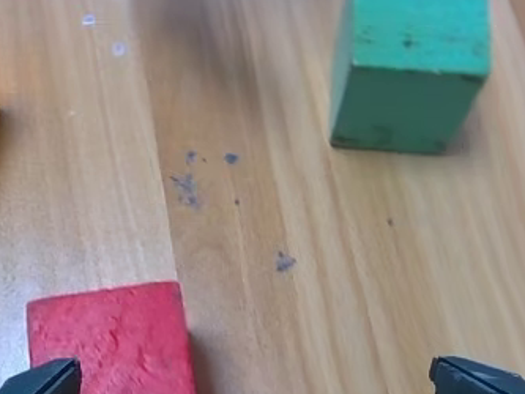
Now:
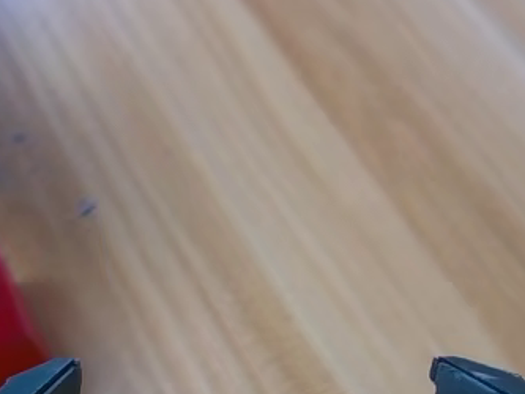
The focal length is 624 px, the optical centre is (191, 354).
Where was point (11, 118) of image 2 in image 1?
[230, 134]
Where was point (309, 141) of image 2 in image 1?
out of view
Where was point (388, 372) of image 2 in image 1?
out of view
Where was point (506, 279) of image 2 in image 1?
out of view
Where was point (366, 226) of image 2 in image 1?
out of view
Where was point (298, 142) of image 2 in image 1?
out of view
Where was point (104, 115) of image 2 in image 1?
[332, 157]
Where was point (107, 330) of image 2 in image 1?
out of view
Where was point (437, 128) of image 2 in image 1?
out of view
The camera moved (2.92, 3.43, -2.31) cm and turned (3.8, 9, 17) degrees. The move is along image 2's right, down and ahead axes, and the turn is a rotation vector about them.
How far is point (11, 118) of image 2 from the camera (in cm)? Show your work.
Same point in image 1: (230, 134)
Lens distortion: small
Without the rotation = (230, 134) rotated by (-3.8, -9, -17) degrees = (74, 190)
Disparity in y = 190 - 118 = 72 px
Pixels from centre = 190 - 354 = -164 px
Depth = (focal length * move down - pixels from centre * move ahead) / disparity = (624 * 3.43 - (-164) * (-2.31)) / 72 = (2140.32 - 378.84) / 72 = 1761.48 / 72 = 24.5 cm
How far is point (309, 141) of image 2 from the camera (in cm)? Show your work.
Same point in image 1: out of view, so can't triangulate
Depth by eye ≈ 24.1 cm
